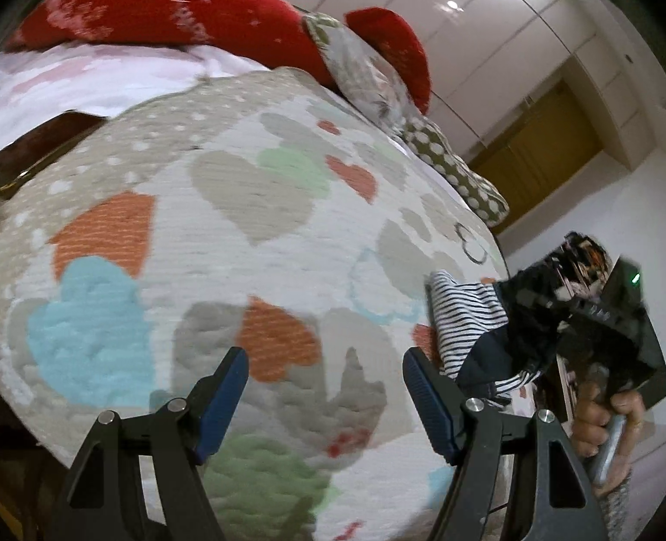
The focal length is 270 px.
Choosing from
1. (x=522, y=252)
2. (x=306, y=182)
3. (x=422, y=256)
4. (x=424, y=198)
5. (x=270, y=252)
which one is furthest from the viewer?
(x=522, y=252)

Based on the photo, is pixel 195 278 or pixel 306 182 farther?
pixel 306 182

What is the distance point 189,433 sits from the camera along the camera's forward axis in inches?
2.28

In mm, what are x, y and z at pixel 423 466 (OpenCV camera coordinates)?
(80, 168, 175)

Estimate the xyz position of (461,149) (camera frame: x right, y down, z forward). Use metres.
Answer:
(1.079, -1.017, 1.887)

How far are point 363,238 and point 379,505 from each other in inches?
10.34

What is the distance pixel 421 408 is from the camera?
87mm

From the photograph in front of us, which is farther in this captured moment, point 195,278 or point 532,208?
point 532,208

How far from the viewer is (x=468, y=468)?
0.148 feet

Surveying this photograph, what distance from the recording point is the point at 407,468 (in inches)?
6.59

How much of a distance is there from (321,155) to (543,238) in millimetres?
2963

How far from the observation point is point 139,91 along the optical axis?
0.217 meters

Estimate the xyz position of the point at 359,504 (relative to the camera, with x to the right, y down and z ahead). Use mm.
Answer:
(20, 165, 133)

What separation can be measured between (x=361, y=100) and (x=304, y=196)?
0.498 metres

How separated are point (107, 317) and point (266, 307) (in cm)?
10.8

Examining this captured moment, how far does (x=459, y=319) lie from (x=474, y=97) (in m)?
2.168

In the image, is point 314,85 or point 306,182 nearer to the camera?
point 306,182

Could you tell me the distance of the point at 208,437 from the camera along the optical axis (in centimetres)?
6.2

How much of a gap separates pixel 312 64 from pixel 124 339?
0.709 metres

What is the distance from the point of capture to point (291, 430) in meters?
0.141

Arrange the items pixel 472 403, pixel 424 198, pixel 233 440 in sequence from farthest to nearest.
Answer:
pixel 424 198, pixel 233 440, pixel 472 403

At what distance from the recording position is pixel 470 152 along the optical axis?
2346 mm

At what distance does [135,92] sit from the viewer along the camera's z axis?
0.697 ft
